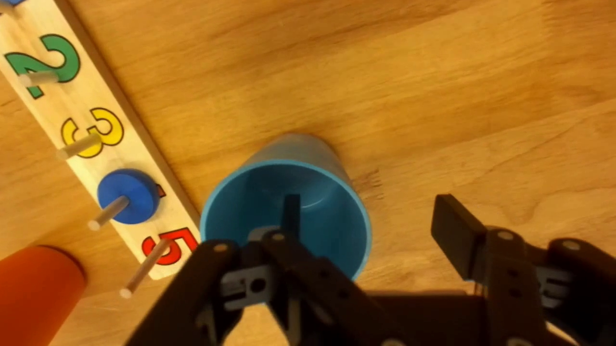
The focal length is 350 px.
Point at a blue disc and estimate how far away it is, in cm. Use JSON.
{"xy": [129, 183], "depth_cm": 22.3}
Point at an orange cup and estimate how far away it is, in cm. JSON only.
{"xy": [41, 273], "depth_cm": 24.3}
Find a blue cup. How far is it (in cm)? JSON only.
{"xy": [242, 208], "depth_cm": 20.6}
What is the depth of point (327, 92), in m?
0.214
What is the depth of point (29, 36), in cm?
20.2
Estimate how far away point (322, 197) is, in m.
0.236
